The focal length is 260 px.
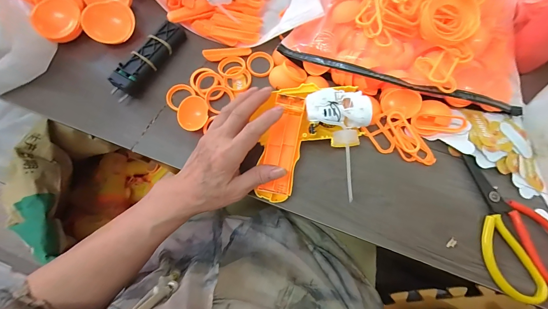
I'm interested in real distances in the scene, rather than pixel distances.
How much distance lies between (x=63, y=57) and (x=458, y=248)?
538mm

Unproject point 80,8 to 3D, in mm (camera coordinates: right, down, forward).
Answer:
(-249, -187, 331)

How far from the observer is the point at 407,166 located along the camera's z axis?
0.31 meters

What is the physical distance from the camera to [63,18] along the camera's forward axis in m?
0.33

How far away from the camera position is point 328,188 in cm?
30.1

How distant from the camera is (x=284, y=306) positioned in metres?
0.27

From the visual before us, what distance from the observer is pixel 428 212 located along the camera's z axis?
0.30 m

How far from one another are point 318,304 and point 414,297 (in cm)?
32.9

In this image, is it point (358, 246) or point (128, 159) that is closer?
point (358, 246)

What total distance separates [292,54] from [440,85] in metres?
0.17

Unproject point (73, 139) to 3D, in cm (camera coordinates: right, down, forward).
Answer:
(-38.1, -2.8, 48.8)

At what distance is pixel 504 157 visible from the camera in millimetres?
304

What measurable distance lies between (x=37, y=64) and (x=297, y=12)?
32.7 centimetres

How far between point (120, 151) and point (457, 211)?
0.72 m

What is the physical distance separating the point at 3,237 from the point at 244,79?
1.29 metres

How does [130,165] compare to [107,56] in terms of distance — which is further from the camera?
[130,165]

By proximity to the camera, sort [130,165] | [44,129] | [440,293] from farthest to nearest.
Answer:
1. [130,165]
2. [440,293]
3. [44,129]

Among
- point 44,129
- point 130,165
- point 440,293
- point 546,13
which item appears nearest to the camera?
point 546,13

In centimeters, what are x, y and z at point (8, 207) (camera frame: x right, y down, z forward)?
(-45.7, 9.0, 44.2)

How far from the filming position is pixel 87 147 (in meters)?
0.52

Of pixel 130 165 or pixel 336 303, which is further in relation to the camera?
pixel 130 165

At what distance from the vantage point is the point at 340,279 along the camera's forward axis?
12.76 inches

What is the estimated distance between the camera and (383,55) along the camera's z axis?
0.31m
